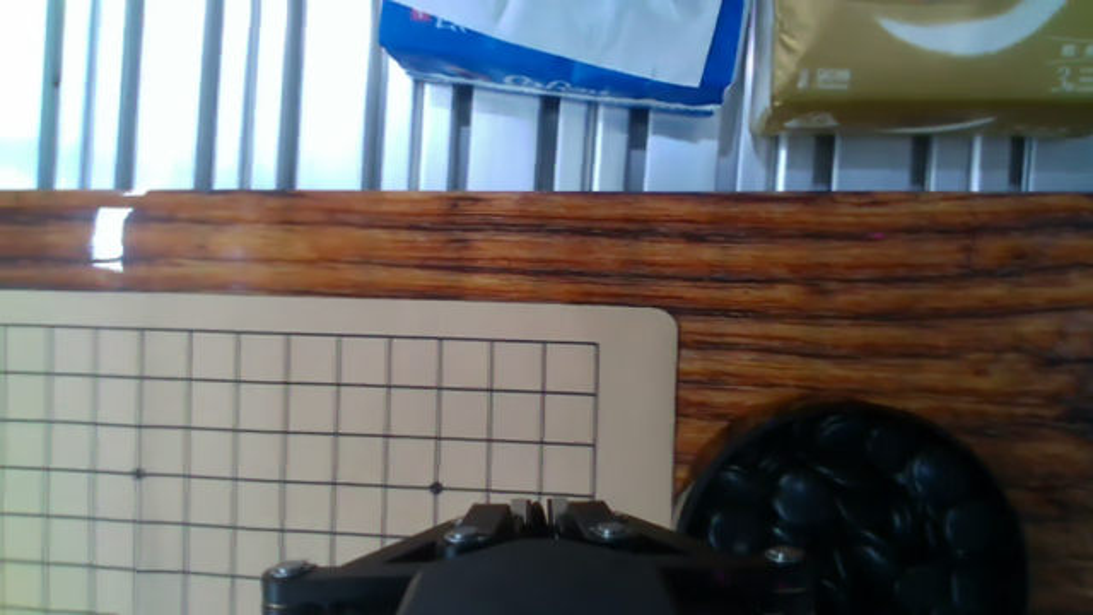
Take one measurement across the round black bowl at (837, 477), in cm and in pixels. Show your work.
Actual span ≈ 11.9 cm
Edges: (682, 507), (1010, 507)
Span in the image = 1010 − 682 = 328 px
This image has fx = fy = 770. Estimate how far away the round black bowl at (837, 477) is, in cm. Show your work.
Depth = focal length × actual span ÷ span in the image = 770 × 11.9 ÷ 328 = 27.9 cm
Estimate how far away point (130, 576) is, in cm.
36.5
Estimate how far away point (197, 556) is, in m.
0.362
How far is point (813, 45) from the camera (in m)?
0.278
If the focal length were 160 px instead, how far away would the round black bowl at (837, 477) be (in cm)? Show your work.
Depth = focal length × actual span ÷ span in the image = 160 × 11.9 ÷ 328 = 5.8 cm
